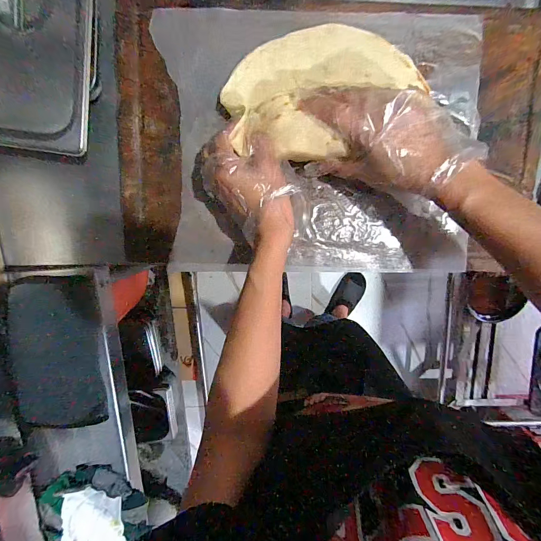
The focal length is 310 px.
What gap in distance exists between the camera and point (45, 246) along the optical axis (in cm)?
43.7

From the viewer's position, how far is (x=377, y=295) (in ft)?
4.18

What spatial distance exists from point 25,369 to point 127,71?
428 mm

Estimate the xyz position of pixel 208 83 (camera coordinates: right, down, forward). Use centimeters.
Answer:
(-7.1, -21.5, 35.7)

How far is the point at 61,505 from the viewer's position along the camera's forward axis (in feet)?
1.58

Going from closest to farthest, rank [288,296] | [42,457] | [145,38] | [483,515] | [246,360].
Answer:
[483,515]
[246,360]
[145,38]
[42,457]
[288,296]

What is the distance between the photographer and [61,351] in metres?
0.48

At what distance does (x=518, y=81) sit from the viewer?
36.9 cm

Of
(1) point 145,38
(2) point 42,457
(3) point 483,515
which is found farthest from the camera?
(2) point 42,457

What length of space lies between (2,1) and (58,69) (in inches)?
3.42

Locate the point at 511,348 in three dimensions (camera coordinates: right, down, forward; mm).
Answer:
(1021, 333, 1305)

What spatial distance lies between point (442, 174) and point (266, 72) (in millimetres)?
226

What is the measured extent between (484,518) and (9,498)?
0.57 meters

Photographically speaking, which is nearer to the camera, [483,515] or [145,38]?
[483,515]

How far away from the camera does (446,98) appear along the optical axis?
14.25 inches

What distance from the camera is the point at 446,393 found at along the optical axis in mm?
1117

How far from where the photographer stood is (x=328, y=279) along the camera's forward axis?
49.32 inches

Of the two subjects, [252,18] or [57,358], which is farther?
[57,358]

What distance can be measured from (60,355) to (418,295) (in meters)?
1.24

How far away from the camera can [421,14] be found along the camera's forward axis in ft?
1.19

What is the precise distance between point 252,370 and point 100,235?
33.5 centimetres

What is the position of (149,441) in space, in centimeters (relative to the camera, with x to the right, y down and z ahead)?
(-31.9, 45.1, 80.4)

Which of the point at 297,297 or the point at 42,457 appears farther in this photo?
the point at 297,297
